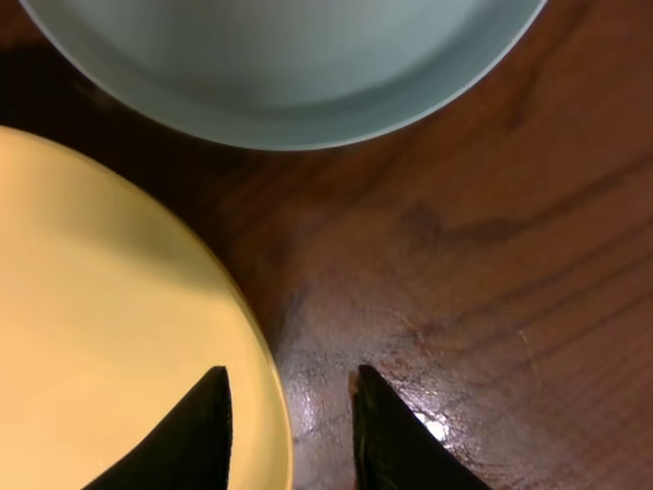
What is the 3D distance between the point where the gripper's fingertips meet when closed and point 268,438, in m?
0.09

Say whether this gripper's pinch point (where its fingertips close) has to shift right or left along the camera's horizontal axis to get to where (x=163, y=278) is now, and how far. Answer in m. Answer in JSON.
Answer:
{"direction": "left", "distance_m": 0.052}

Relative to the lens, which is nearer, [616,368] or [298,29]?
[298,29]

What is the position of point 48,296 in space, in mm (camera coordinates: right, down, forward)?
(-105, 19, 157)

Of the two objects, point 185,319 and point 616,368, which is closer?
point 185,319

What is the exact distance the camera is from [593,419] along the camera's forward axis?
196mm

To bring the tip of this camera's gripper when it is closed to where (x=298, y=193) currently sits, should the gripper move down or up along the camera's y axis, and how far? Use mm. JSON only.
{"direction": "up", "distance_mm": 54}

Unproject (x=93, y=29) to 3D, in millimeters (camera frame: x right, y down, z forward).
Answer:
(-81, -75, 145)

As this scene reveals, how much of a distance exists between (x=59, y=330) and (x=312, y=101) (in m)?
0.13

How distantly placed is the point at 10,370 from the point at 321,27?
0.18 m

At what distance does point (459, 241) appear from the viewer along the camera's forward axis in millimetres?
180

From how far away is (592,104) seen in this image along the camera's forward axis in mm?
177

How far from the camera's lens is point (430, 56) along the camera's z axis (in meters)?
0.16

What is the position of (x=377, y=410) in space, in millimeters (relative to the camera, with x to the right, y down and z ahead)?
(8, 28, 75)

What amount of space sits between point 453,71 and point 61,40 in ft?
0.43

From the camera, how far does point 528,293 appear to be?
185mm

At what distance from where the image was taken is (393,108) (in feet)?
0.51

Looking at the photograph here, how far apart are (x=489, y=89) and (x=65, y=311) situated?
0.594 feet

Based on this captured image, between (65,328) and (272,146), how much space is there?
0.345 feet

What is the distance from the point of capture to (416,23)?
161 millimetres

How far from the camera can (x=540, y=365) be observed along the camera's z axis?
190 mm

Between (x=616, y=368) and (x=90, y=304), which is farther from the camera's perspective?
(x=616, y=368)

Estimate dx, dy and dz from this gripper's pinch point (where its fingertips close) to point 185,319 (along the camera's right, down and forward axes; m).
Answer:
(-0.045, -0.006, 0.071)

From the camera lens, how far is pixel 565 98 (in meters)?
0.17

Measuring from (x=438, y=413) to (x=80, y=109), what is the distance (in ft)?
0.61
